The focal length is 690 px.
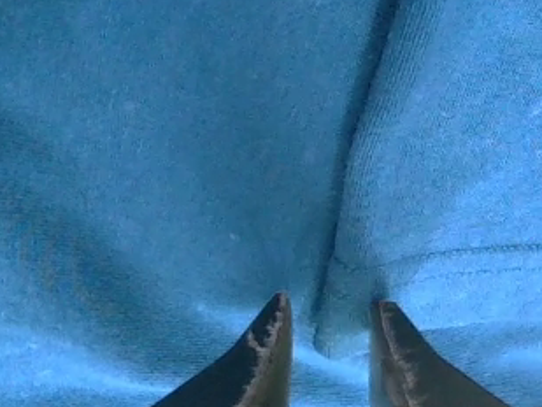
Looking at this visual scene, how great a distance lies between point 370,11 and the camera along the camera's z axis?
0.116 m

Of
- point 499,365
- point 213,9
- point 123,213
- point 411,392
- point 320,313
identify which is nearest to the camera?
point 411,392

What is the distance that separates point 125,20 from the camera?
11.0 centimetres

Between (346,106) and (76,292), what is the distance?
6.3 centimetres

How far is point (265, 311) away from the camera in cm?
13.6

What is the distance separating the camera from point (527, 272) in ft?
0.515

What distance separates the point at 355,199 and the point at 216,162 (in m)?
0.029

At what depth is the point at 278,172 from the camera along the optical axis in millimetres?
133

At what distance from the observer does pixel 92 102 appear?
4.62 inches

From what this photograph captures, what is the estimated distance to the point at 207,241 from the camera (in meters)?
0.140

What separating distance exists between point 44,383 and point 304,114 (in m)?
0.081

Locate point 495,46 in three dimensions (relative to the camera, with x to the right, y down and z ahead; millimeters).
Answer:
(41, -28, 122)

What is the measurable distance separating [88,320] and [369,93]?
0.233 ft

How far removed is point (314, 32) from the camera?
0.117 metres

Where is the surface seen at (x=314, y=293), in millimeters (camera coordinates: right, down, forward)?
(10, 20, 154)

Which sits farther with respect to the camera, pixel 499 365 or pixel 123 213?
pixel 499 365

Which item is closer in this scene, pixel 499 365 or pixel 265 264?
pixel 265 264

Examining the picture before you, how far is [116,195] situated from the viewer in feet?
0.424

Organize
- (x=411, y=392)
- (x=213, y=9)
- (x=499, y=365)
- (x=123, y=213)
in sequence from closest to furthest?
(x=411, y=392), (x=213, y=9), (x=123, y=213), (x=499, y=365)

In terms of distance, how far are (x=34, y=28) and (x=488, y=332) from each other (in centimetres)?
12.8

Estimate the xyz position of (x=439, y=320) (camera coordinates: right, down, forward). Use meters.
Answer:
(0.041, 0.028, 0.162)
